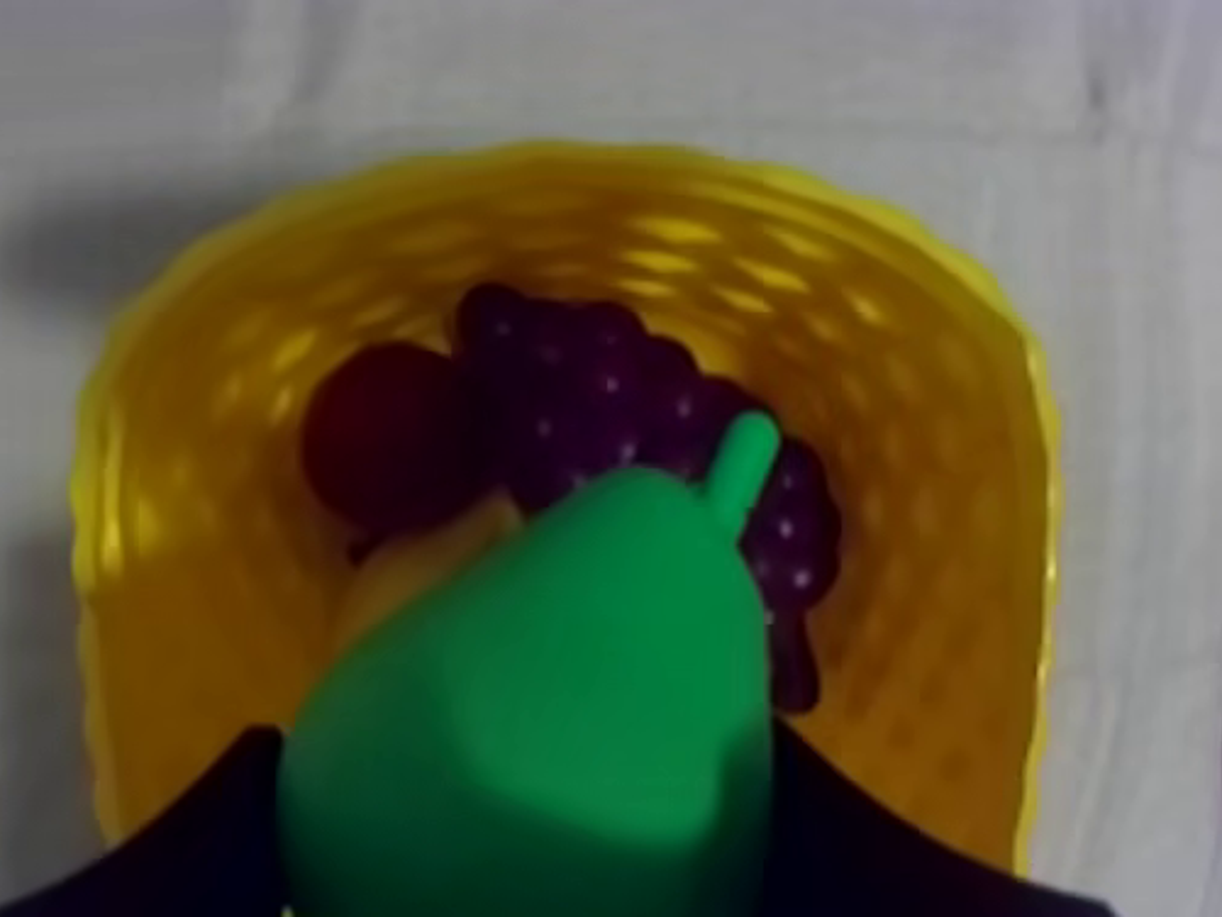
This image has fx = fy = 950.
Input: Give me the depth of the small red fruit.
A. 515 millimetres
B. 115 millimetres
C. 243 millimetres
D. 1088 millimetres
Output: C. 243 millimetres
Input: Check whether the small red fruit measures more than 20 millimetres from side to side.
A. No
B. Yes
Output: B. Yes
